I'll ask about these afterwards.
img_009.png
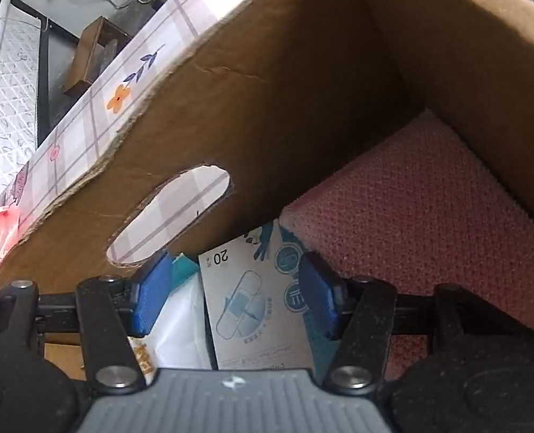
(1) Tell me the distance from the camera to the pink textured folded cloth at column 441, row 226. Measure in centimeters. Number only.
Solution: 13.9
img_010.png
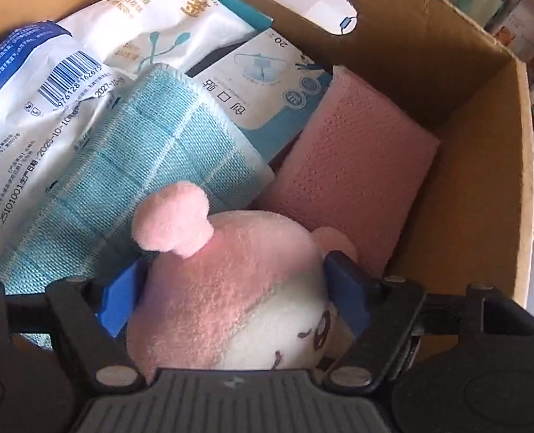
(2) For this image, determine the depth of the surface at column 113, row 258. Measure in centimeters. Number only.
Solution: 16.7
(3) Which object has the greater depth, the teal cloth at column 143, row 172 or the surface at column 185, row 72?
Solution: surface at column 185, row 72
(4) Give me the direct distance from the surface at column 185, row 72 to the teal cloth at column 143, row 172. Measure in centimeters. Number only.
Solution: 8.8
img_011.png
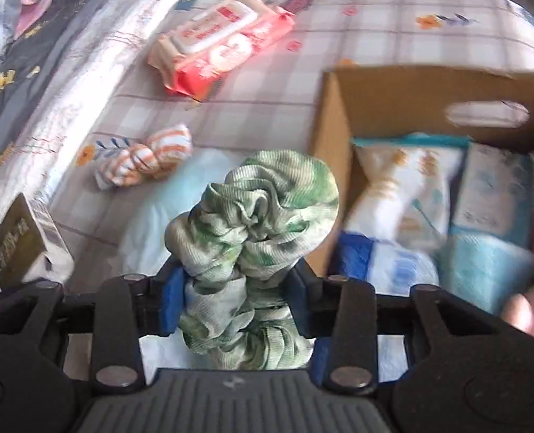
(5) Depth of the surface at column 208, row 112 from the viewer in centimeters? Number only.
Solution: 50.8
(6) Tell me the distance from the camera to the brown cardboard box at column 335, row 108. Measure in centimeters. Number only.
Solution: 32.2
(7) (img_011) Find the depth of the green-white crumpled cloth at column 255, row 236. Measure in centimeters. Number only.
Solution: 11.8
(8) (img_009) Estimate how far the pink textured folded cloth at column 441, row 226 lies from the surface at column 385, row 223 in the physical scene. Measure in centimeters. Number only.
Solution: 2.2
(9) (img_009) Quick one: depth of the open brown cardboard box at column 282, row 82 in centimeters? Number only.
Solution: 14.7
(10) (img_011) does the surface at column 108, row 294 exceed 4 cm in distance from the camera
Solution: yes
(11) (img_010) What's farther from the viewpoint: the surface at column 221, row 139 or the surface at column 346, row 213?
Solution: surface at column 346, row 213
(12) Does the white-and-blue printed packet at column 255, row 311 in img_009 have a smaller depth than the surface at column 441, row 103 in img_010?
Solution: yes
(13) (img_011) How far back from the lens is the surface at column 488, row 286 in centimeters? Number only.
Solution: 26.5
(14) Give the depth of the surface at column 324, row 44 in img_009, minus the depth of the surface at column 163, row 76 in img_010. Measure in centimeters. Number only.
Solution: -4.2
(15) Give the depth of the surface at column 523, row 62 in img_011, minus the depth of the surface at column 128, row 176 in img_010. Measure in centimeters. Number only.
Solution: 22.6
